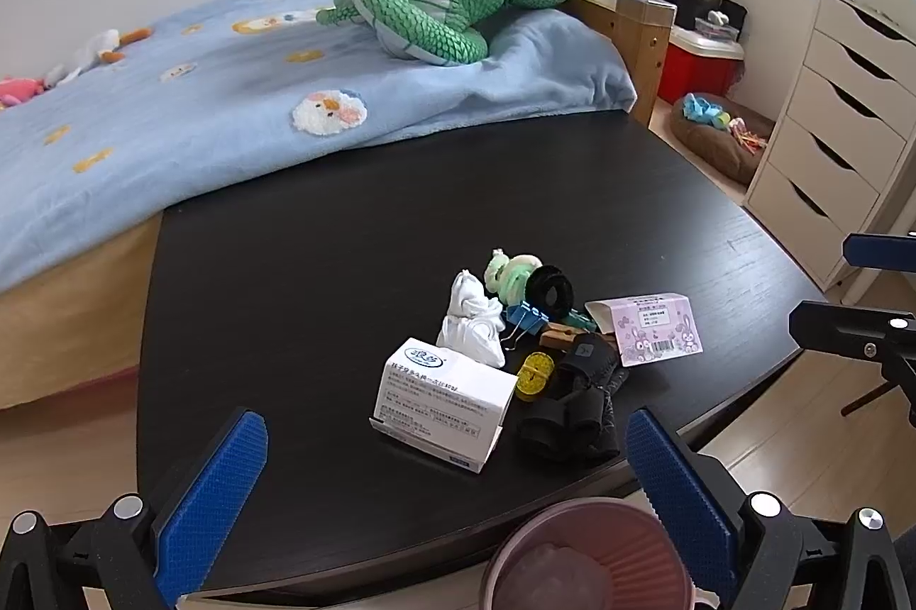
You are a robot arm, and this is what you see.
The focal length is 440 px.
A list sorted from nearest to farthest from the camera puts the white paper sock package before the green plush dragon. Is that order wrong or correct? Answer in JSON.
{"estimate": "correct"}
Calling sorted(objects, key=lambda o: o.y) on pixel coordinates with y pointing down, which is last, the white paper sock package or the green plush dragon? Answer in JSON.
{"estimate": "the white paper sock package"}
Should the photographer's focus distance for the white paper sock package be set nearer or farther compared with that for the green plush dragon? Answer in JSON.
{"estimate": "nearer"}
